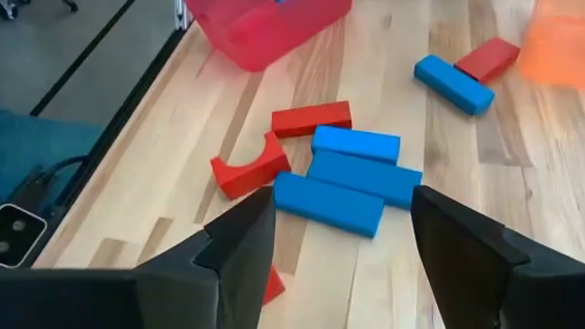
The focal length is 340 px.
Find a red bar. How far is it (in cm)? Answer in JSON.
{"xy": [297, 121], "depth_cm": 31.5}
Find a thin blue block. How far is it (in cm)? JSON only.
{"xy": [386, 180], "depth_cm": 26.4}
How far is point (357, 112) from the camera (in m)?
0.330
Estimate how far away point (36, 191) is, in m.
0.297
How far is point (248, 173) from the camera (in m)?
0.277
